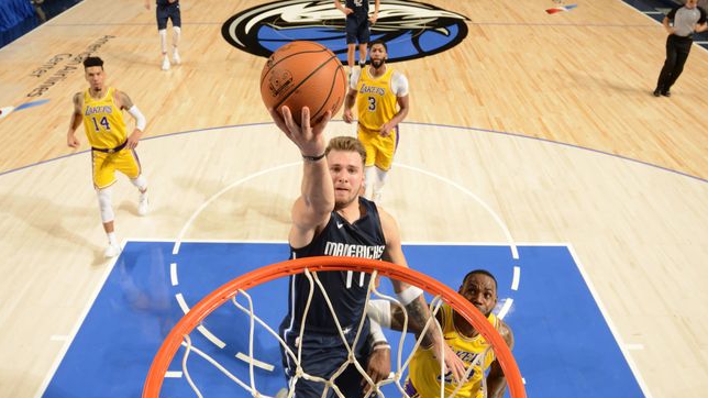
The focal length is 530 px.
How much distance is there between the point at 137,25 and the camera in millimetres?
11917

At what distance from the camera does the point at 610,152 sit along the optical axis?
7.17m

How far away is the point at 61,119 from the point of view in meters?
7.90

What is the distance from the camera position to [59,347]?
170 inches

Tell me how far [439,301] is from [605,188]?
4229mm

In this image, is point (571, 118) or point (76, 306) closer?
point (76, 306)

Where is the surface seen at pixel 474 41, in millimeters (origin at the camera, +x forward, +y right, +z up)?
(11300, 2567, 3370)

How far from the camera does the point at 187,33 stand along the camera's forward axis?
37.6ft

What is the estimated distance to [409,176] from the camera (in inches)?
260

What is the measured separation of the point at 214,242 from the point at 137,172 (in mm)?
1062

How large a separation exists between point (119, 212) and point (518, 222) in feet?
14.5

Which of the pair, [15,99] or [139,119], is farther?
[15,99]

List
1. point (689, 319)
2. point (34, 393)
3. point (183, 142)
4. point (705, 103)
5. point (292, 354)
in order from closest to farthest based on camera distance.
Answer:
point (292, 354), point (34, 393), point (689, 319), point (183, 142), point (705, 103)

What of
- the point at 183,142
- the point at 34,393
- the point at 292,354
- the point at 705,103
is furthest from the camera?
the point at 705,103

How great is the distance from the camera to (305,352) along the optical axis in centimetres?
303

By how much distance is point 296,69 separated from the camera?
240 centimetres

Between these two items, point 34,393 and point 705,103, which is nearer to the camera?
point 34,393

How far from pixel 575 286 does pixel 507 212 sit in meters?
1.23

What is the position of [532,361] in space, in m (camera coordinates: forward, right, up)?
(4.27, 1.42, -1.29)

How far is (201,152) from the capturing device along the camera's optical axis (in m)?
7.08

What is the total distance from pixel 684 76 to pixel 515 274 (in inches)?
278

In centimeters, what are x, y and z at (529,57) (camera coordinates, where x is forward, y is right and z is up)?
(1049, 347, 280)

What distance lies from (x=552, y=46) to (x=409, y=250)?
25.0 ft
